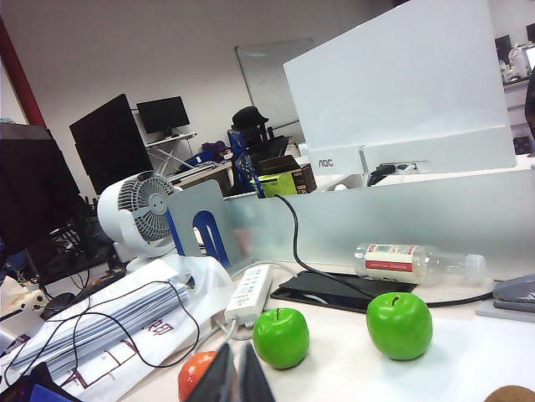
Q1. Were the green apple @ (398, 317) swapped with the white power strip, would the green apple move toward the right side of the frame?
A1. No.

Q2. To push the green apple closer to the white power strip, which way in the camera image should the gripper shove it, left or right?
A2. Left.

